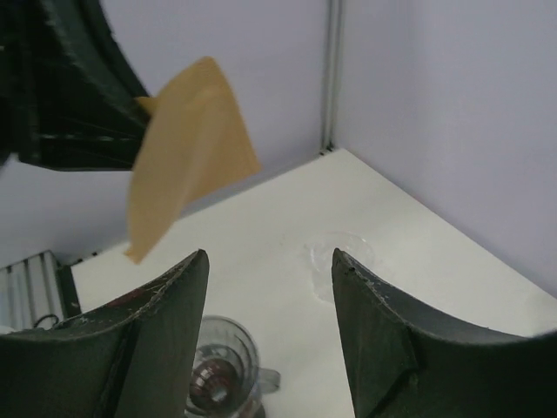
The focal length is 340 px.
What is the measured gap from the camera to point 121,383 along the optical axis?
0.064 meters

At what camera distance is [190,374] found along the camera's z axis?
0.387 feet

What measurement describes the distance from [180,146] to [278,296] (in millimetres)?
470

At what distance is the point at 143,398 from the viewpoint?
0.075 m

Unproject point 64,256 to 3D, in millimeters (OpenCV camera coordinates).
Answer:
(-464, 97, 735)

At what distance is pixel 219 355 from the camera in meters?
0.374

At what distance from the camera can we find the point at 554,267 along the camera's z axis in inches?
22.62

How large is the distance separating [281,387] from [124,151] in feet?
1.430

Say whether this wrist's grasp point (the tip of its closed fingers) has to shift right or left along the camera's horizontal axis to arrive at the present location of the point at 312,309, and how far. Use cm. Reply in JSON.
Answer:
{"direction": "right", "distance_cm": 6.2}

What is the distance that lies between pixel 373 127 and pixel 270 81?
26.6 cm

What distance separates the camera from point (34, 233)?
26.55 inches

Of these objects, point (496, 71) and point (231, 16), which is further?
point (231, 16)

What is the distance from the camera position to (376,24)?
0.687m

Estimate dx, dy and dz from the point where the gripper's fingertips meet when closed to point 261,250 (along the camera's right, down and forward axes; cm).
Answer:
(-3.0, 5.7, 53.9)

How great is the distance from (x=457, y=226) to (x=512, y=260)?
0.118m

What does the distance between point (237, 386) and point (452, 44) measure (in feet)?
2.026

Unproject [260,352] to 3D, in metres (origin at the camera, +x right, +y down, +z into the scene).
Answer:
(-0.028, 0.223, 0.540)

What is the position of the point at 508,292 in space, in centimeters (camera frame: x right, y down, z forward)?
(40.8, 14.2, 59.7)

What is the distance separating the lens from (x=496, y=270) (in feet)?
2.066

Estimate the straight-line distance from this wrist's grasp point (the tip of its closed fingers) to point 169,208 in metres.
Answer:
0.082

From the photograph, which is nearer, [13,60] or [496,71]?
[13,60]

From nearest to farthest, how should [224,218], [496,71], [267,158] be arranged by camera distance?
[496,71] < [224,218] < [267,158]

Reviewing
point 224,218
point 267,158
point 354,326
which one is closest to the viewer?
point 354,326

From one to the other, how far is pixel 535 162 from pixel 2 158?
0.661m

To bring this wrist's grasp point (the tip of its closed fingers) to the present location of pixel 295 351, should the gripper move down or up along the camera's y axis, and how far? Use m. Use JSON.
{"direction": "down", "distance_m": 0.201}

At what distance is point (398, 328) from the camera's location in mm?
73

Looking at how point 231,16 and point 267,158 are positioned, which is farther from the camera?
point 267,158
